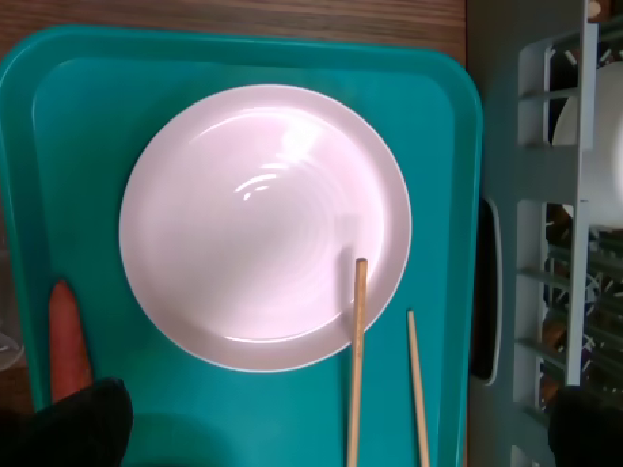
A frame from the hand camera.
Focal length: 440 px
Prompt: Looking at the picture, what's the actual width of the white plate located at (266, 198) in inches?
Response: About 7.3 in

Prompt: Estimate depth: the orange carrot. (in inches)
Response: About 10.4 in

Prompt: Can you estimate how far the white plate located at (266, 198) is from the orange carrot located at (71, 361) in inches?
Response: About 6.1 in

